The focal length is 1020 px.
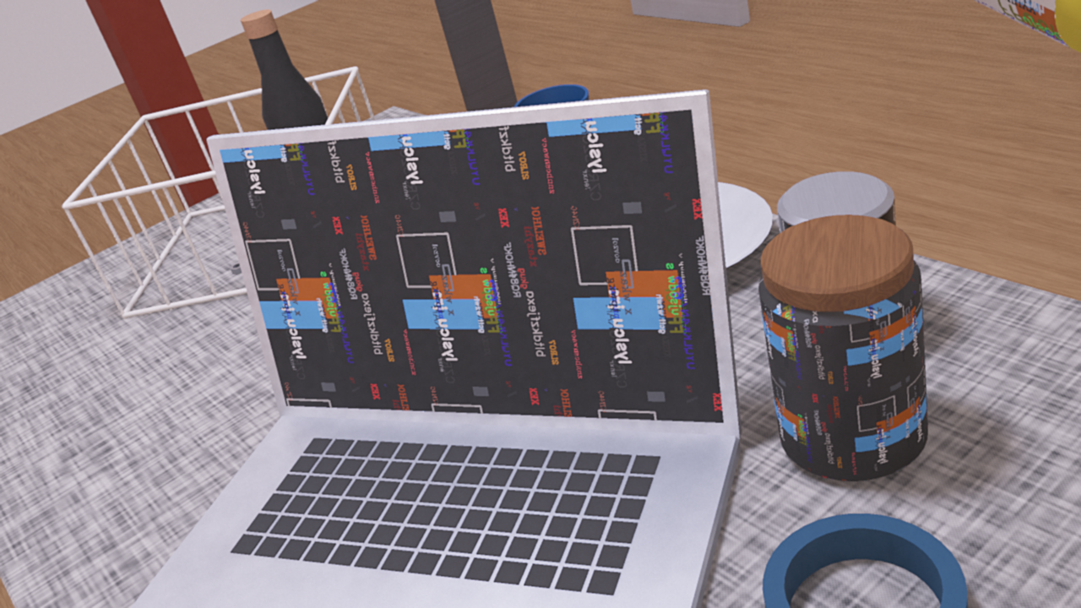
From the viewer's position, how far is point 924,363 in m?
0.579

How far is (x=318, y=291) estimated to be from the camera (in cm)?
72.1

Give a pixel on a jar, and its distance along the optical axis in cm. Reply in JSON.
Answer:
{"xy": [845, 345], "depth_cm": 54.2}

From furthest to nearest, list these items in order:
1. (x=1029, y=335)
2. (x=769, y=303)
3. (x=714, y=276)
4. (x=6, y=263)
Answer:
(x=6, y=263), (x=1029, y=335), (x=714, y=276), (x=769, y=303)

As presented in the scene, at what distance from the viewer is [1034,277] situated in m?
1.885

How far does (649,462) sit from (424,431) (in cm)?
17.3

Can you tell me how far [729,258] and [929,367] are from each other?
202 mm

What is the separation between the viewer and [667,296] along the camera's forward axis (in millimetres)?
623

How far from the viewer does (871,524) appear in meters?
0.540

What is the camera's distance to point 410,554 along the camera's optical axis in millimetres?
620

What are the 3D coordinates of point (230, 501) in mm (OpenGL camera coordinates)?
(-215, -137, -706)

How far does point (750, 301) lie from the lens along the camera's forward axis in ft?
2.562

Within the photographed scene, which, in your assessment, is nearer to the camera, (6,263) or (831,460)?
(831,460)

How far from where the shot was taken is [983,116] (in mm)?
2452

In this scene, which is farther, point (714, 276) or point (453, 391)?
point (453, 391)

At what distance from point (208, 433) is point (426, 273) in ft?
0.838

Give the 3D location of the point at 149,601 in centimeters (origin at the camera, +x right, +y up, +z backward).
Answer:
(-24.6, -18.7, -64.0)

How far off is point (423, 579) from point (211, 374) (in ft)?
1.207
